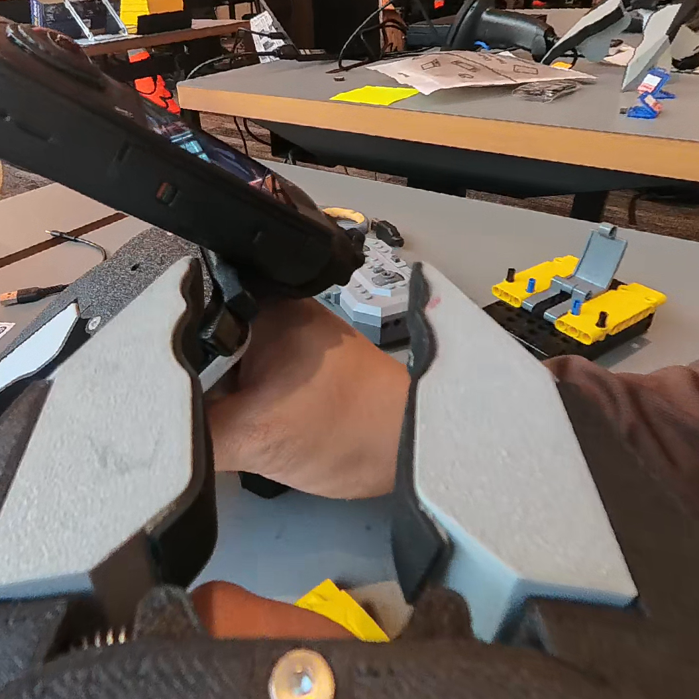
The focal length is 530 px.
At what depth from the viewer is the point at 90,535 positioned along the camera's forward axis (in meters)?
0.066

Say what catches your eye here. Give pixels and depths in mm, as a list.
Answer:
- grey module (374, 291): 340 mm
- yellow-black model (574, 304): 319 mm

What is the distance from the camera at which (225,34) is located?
6.491 feet

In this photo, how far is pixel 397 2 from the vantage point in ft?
3.337

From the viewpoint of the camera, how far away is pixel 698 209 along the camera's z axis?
85.34 inches

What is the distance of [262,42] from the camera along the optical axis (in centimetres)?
97.6

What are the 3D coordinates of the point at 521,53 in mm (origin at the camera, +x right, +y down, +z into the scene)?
(236, -418, 740)

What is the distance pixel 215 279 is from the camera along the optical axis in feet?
0.530

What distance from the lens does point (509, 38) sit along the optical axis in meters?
0.721

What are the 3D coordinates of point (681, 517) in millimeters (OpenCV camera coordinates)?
(43, 21, 75)

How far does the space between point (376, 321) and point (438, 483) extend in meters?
0.254

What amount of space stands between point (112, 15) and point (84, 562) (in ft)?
7.276

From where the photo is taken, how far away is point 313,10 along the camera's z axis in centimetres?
82.3

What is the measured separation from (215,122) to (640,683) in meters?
3.793

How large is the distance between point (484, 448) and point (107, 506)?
0.054 m

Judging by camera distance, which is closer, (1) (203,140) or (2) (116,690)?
(2) (116,690)
